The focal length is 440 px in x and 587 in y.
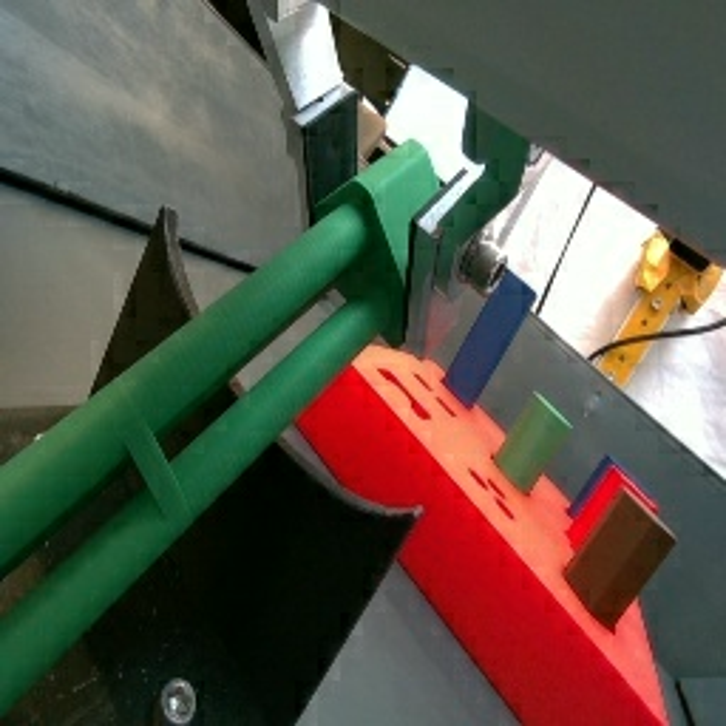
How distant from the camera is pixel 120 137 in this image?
33.7 centimetres

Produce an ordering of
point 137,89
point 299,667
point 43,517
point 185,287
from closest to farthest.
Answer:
point 43,517 < point 299,667 < point 185,287 < point 137,89

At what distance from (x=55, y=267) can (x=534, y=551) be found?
290 mm

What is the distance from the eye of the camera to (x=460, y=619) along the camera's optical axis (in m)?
0.238

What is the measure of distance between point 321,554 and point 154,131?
345 millimetres

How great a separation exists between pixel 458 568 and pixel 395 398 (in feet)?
0.279

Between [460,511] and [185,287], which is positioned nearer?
[185,287]

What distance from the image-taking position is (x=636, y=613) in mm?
291

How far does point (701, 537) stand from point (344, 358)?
0.486m

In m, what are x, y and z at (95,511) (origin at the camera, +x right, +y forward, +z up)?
(-0.084, 0.141, -0.036)

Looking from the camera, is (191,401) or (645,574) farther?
(645,574)

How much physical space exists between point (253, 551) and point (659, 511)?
474 mm

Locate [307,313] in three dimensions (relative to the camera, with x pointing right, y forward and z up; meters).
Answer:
(-0.053, 0.497, 0.042)

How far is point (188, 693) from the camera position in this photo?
0.114 metres

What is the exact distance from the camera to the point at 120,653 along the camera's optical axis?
117 millimetres

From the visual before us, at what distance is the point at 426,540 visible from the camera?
0.249 m

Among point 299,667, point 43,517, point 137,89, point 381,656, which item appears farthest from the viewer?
point 137,89

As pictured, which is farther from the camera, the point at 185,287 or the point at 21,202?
the point at 21,202

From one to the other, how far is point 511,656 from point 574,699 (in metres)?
0.030

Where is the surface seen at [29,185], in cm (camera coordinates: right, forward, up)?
(-20.7, 27.9, 8.5)

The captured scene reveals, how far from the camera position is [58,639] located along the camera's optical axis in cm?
8.6

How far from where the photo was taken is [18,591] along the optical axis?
11.2cm

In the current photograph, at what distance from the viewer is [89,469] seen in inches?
3.34
